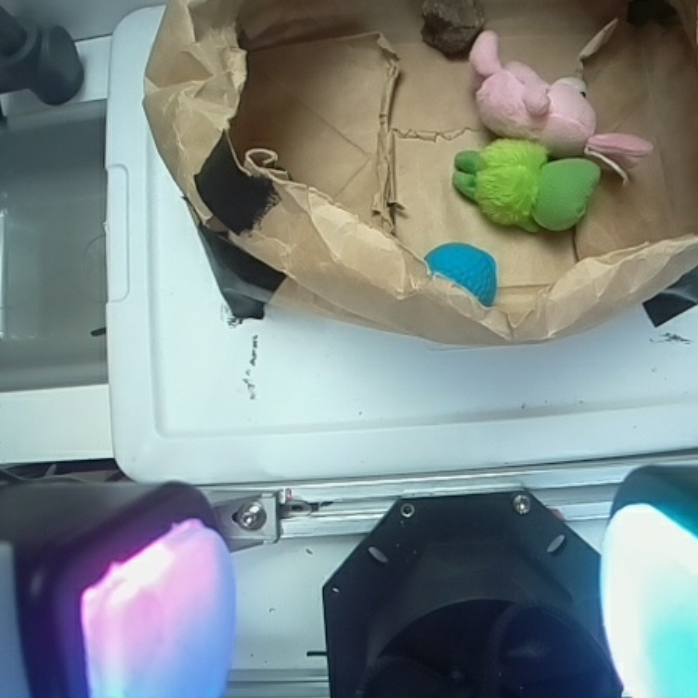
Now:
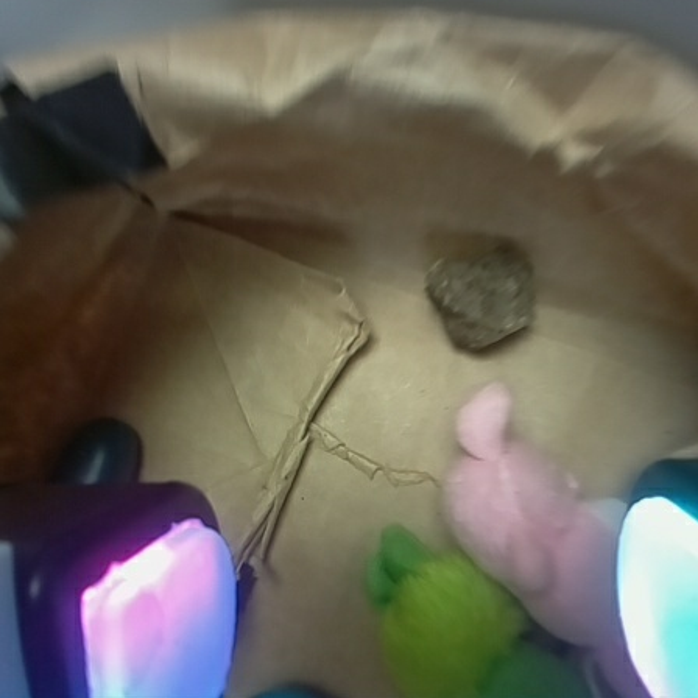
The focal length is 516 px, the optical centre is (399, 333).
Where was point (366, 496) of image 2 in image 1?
[436, 151]
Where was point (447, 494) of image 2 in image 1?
[482, 102]
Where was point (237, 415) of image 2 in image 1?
[342, 141]
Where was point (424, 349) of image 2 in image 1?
[433, 67]
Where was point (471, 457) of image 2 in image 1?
[486, 77]
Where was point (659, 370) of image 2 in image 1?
[566, 30]
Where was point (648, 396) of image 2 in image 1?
[566, 46]
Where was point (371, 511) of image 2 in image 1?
[443, 157]
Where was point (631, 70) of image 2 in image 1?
out of view
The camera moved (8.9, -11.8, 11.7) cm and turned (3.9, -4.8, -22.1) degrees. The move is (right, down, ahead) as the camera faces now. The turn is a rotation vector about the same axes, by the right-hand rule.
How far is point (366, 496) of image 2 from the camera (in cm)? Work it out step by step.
In image 1: (436, 151)
Lens distortion: small
With the camera's turn undone = (436, 151) rotated by (-3.9, 4.8, 22.1) degrees = (537, 222)
Parallax in y = 222 - 496 = -274 px
Pixels from centre = 222 - 333 = -111 px
Depth = (focal length × move down - pixels from centre × move ahead) / parallax = (516 × (-11.8) - (-111) × 11.7) / (-274) = (-6088.8 - (-1298.7)) / (-274) = -4790.1 / (-274) = 17.5 cm
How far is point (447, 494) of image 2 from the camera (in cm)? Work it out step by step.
In image 1: (482, 102)
Lens distortion: small
With the camera's turn undone = (482, 102) rotated by (-3.9, 4.8, 22.1) degrees = (598, 193)
Parallax in y = 193 - 494 = -301 px
Pixels from centre = 193 - 333 = -140 px
Depth = (focal length × move down - pixels from centre × move ahead) / parallax = (516 × (-11.8) - (-140) × 11.7) / (-301) = (-6088.8 - (-1638)) / (-301) = -4450.8 / (-301) = 14.8 cm
